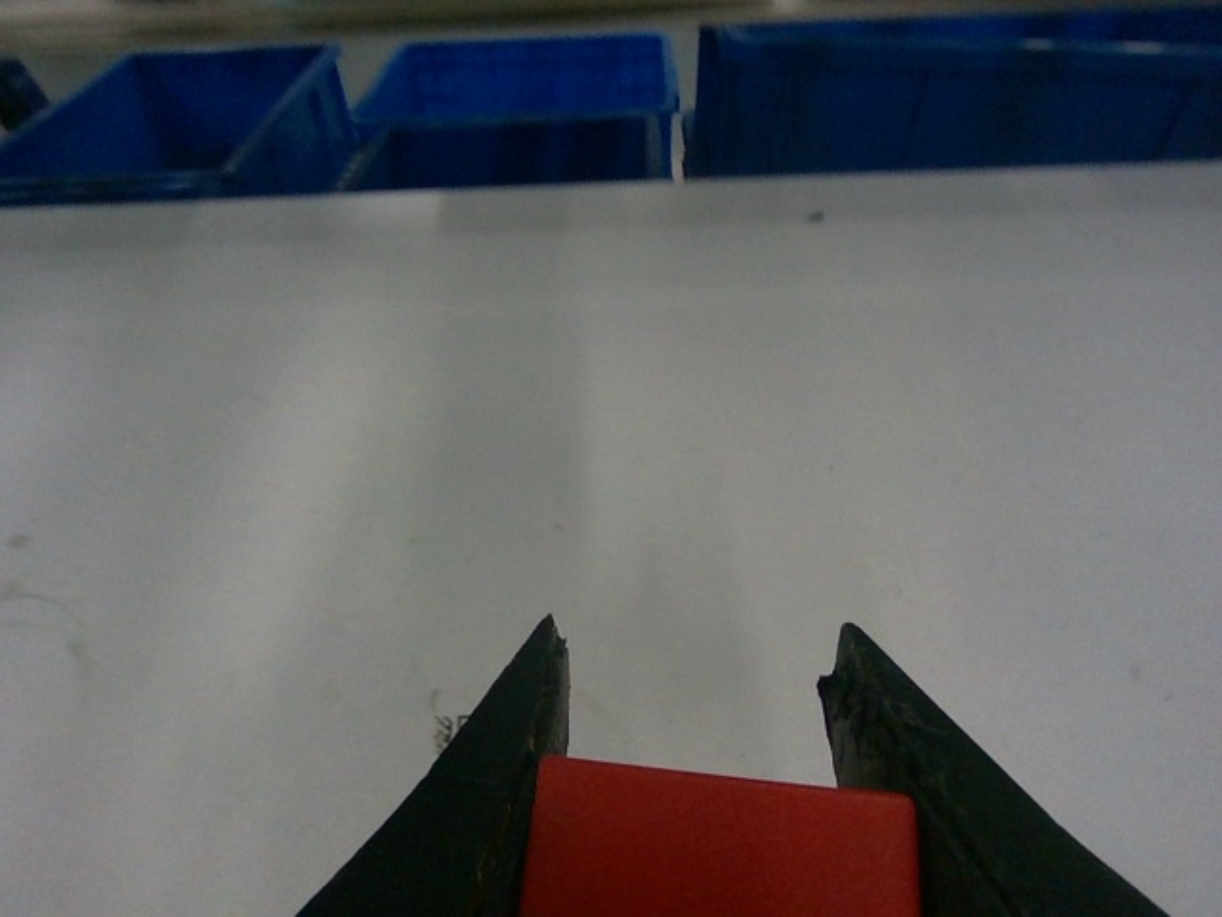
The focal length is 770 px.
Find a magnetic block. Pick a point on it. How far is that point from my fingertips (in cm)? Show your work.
Where the fingertips would meet: pixel (692, 647), depth ~ 10.1 cm
Magnetic block: pixel (625, 839), depth ~ 6.5 cm
Forward = object depth - fingertip depth = 6.5 - 10.1 = -3.6 cm
Right of the fingertips ~ -0.9 cm
Down from the fingertips ~ 0.8 cm
Straight-line distance = sqrt(forward**2 + right**2 + down**2) = sqrt((-3.6)**2 + (-0.9)**2 + 0.8**2) = 3.8 cm
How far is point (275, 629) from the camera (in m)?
0.229
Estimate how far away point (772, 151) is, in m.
0.630
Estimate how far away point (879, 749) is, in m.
0.076
